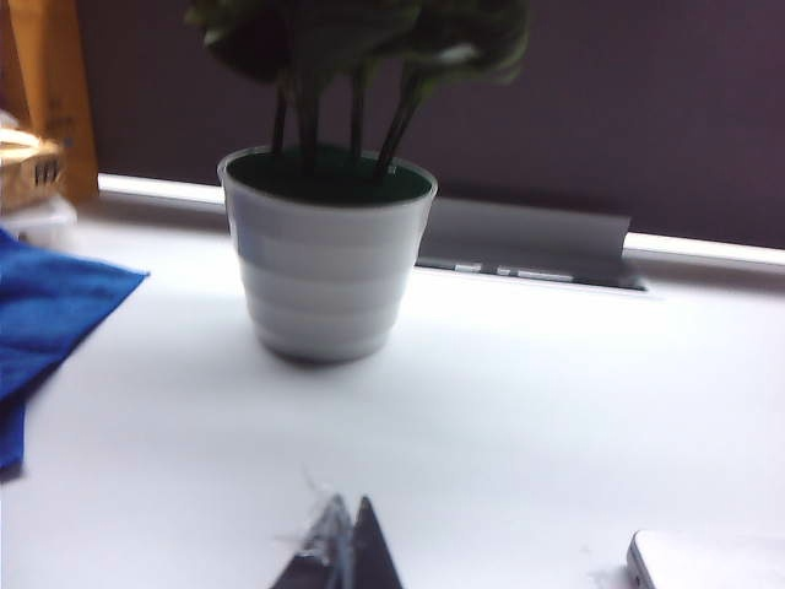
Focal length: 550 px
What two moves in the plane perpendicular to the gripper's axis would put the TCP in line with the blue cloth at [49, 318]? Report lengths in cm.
26.1 centimeters left, 14.1 centimeters down.
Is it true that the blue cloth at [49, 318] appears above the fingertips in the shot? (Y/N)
Y.
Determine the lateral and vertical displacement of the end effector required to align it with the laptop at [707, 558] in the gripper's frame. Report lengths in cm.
15.8 centimeters right, 16.8 centimeters down.
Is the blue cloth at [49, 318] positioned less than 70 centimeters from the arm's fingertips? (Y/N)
Y.
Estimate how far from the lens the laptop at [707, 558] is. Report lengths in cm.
27.5 centimeters.
